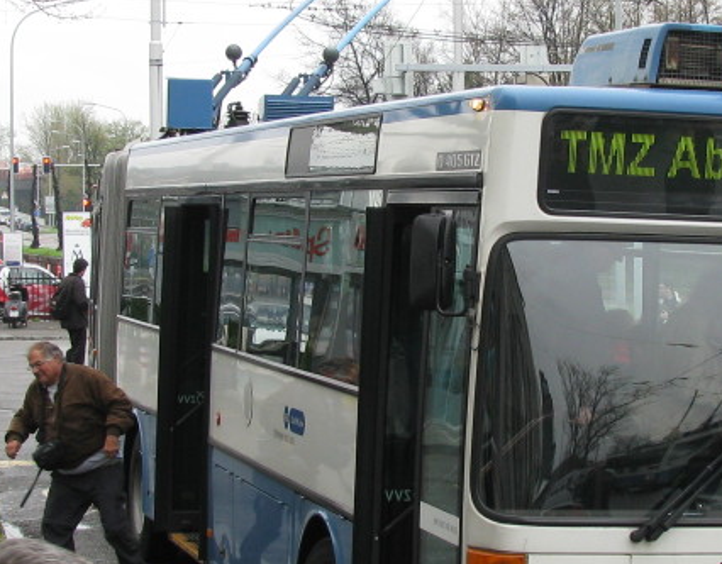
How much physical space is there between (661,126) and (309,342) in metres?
2.61

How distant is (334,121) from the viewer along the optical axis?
8.09 meters

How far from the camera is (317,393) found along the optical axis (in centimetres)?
789

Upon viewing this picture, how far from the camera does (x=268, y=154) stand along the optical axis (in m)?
9.23

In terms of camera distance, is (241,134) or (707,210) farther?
(241,134)

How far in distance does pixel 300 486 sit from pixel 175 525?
3095 mm

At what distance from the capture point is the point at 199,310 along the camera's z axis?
10957 mm

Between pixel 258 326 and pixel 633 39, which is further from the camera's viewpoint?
pixel 258 326

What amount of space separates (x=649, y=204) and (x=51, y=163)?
56646mm

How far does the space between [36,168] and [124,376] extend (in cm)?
5303

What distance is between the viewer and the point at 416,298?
6.02 metres

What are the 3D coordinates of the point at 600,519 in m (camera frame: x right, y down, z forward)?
(0.87, 0.86, 5.83)

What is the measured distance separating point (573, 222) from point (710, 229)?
541mm

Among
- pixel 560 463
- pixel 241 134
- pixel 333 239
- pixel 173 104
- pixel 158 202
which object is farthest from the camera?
pixel 173 104

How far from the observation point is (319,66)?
565 inches

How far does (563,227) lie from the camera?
599cm

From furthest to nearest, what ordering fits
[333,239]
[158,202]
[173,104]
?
[173,104]
[158,202]
[333,239]

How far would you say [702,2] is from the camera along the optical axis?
37.0 m

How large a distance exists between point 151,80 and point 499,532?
961 inches

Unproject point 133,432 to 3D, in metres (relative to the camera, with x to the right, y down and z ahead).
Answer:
(-1.62, 1.08, 11.84)

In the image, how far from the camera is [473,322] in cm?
605

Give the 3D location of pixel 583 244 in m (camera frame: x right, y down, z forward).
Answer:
(0.83, -0.14, 6.00)

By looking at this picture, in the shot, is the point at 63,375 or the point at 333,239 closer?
the point at 333,239
